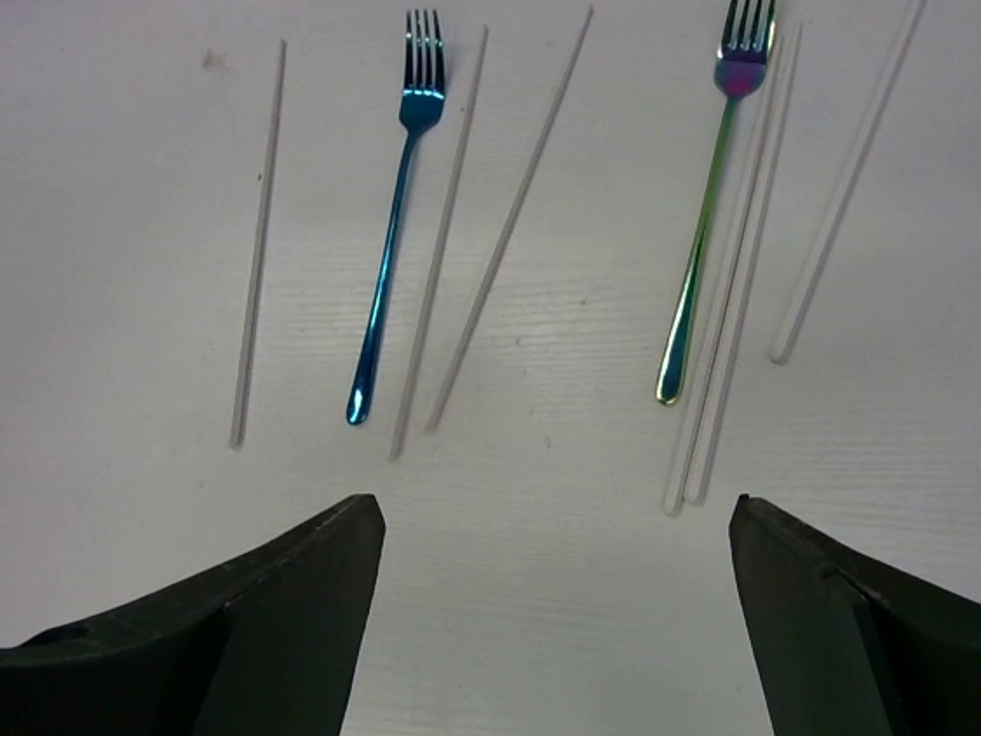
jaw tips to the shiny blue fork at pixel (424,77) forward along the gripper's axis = 283 mm.
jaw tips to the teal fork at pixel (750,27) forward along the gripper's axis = 270 mm.
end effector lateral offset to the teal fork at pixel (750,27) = Right 92 mm.
